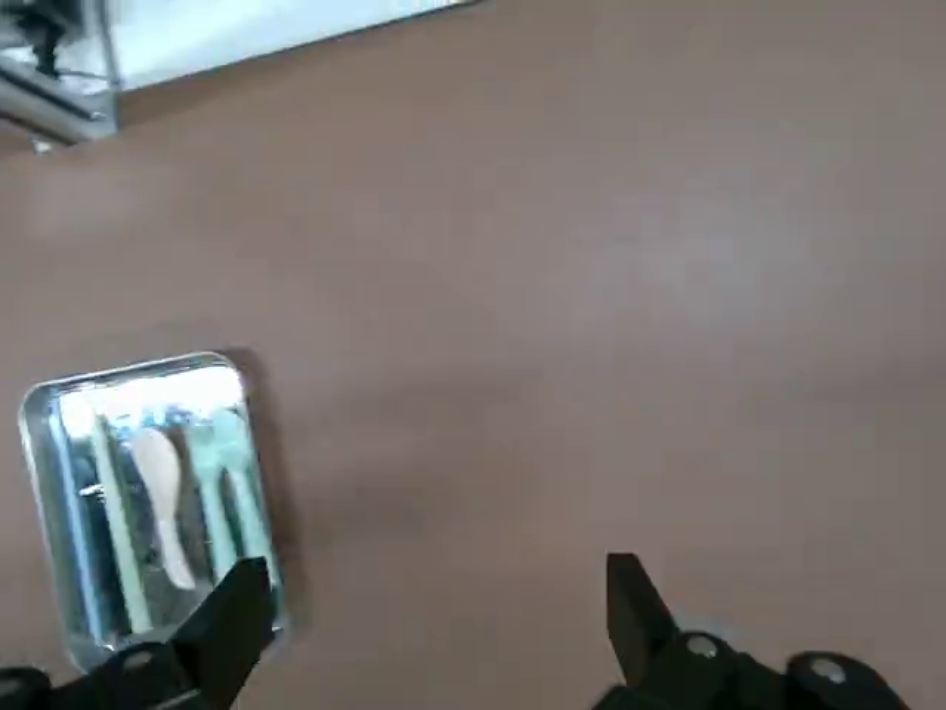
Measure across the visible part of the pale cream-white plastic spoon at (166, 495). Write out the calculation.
Actual size ≈ 14.8 cm
Edge pixels: (147, 427), (192, 588)
Size in the image = √((192 - 147)² + (588 - 427)²) = 167 px
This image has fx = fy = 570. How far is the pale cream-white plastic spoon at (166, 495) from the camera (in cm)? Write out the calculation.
Distance from the camera = focal length × actual size / size in the image = 570 × 14.8 / 167 = 50.5 cm
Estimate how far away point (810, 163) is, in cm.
44.5
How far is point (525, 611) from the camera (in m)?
0.485
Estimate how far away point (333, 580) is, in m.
0.500
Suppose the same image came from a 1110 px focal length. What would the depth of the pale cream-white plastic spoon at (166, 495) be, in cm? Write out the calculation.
Distance from the camera = focal length × actual size / size in the image = 1110 × 14.8 / 167 = 98.4 cm
